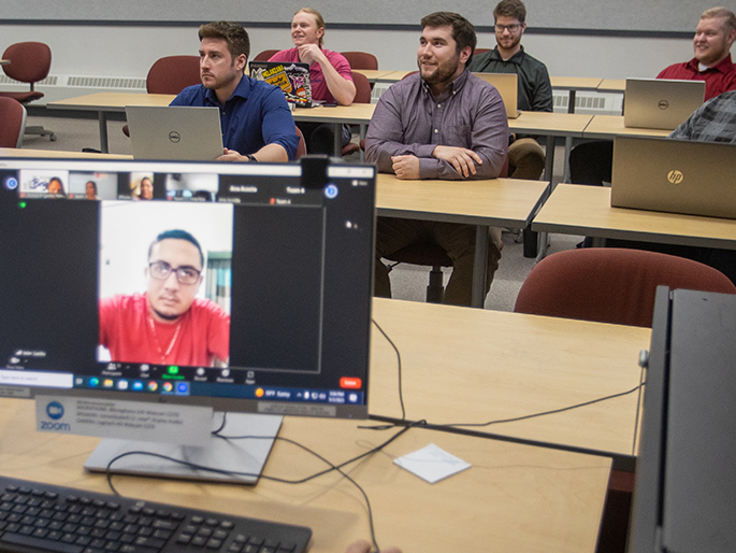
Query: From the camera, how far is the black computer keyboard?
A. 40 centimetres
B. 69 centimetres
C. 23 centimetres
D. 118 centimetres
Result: D
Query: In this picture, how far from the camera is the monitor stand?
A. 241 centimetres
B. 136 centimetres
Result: B
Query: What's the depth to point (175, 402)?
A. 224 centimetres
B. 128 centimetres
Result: B
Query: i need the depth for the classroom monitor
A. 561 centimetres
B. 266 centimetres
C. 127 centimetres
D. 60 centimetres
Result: C
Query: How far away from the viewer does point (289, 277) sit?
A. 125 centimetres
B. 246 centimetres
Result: A
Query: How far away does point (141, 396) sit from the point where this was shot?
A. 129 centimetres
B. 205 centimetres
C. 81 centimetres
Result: A
